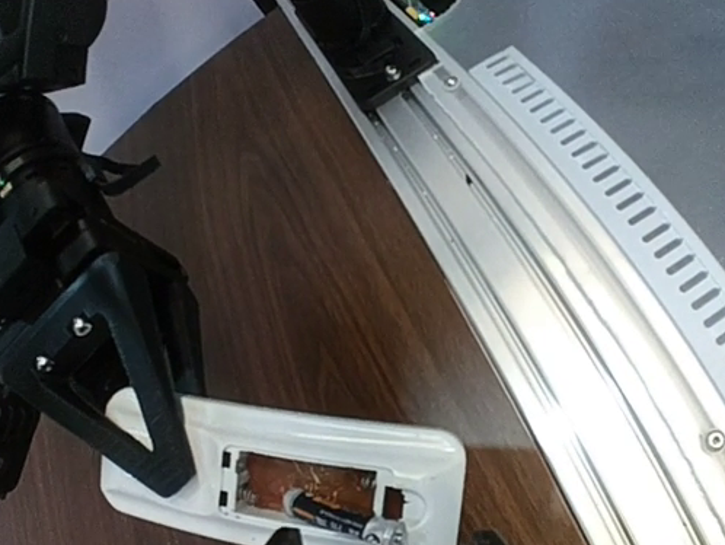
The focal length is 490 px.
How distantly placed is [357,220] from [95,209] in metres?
0.182

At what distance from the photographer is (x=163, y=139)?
482mm

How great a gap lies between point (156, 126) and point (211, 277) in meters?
0.250

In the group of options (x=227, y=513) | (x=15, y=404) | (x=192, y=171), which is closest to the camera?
(x=227, y=513)

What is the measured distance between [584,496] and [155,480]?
0.604 ft

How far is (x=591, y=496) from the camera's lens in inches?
7.66

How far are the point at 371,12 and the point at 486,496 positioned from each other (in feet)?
1.154

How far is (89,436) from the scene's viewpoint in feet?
0.475

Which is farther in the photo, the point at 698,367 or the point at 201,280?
the point at 201,280

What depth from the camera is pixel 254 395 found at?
0.984 feet

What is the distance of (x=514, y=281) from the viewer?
254mm

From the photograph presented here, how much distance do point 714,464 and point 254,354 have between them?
10.75 inches

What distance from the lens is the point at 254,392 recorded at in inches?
11.84

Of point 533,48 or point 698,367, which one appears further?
point 533,48

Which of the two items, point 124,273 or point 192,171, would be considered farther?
point 192,171

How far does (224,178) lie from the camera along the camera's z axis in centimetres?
40.0

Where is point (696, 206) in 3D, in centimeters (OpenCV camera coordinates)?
(17.8, -3.8, 21.9)

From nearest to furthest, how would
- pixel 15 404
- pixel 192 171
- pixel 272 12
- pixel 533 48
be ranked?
1. pixel 15 404
2. pixel 533 48
3. pixel 192 171
4. pixel 272 12

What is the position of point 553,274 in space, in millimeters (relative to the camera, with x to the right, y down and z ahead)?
(101, 1, 245)

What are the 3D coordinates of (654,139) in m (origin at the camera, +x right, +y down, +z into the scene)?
(0.169, -0.080, 0.244)

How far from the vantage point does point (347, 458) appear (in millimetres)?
143

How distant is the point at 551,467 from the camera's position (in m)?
0.209

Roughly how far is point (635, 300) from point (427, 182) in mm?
146
